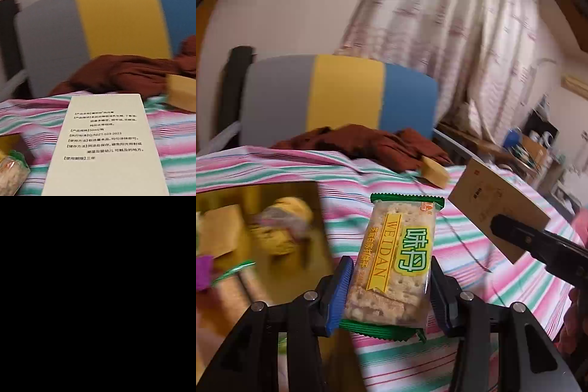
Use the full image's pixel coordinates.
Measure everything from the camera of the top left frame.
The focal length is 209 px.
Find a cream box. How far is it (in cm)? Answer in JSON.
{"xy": [106, 162], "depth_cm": 9.0}
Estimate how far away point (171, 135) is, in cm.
30.2
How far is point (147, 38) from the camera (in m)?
0.886
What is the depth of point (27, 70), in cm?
105.9
